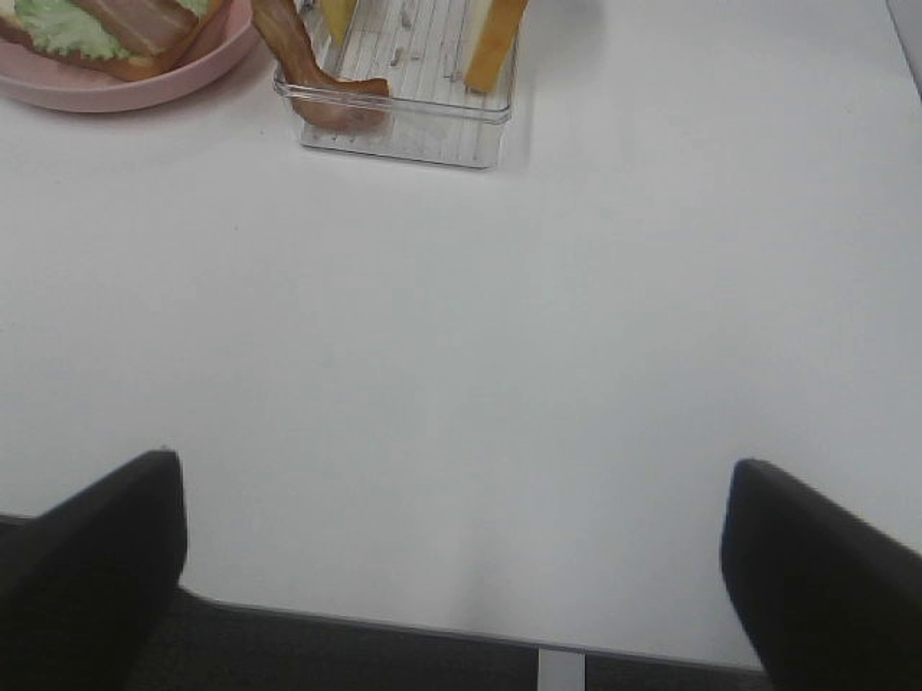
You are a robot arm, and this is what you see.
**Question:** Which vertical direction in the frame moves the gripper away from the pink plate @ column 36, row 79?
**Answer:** Down

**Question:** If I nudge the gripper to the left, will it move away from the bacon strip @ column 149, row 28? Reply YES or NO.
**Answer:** NO

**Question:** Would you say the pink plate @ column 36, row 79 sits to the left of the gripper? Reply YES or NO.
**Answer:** YES

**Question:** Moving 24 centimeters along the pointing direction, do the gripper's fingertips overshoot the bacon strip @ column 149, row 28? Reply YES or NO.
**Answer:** NO

